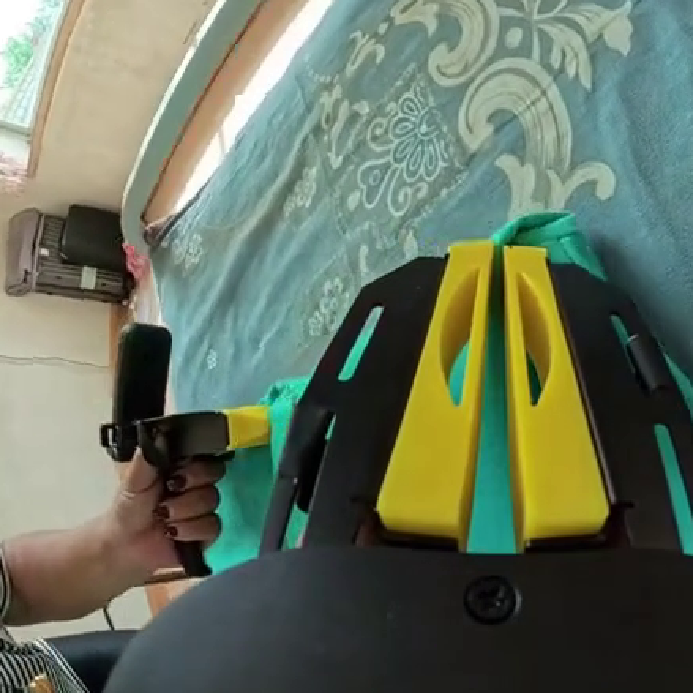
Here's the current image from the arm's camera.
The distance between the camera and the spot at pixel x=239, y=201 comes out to 505 millimeters.
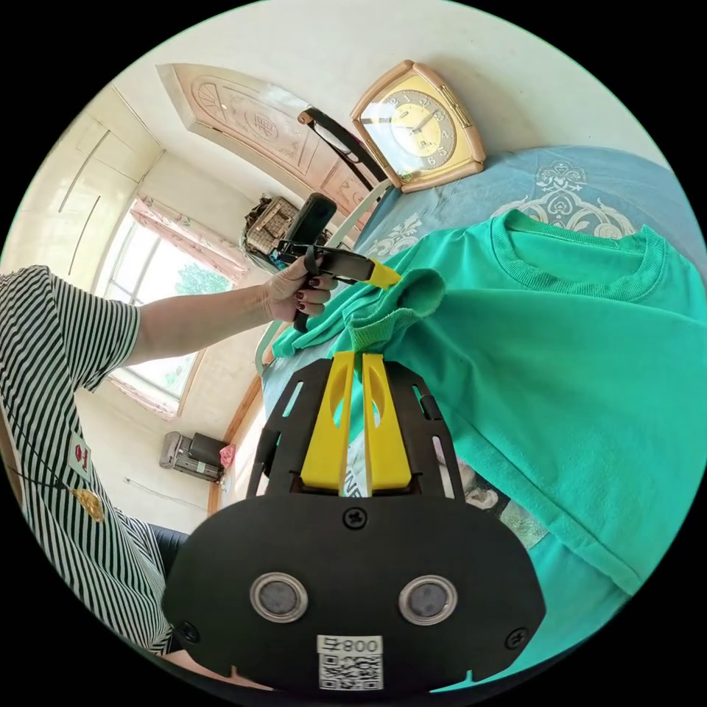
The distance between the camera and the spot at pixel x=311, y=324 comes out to 561 millimeters.
